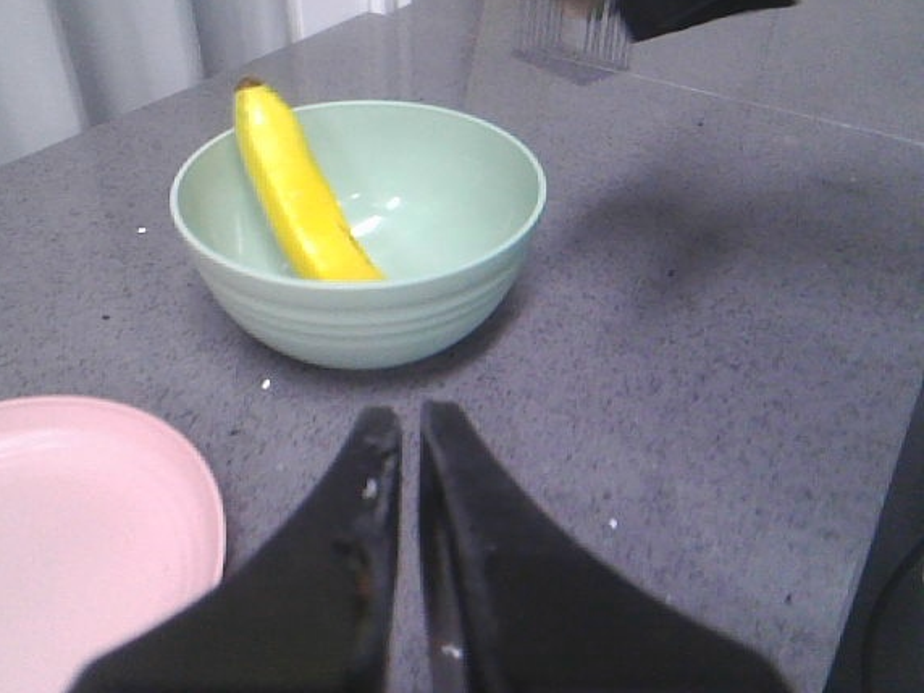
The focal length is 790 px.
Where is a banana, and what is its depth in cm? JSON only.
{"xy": [319, 244], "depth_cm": 43.7}
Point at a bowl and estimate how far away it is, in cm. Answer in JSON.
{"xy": [441, 193], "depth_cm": 50.6}
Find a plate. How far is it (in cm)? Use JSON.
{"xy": [57, 522], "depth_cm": 34.9}
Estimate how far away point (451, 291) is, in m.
0.363
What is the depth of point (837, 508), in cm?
36.7
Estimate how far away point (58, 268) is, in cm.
51.0
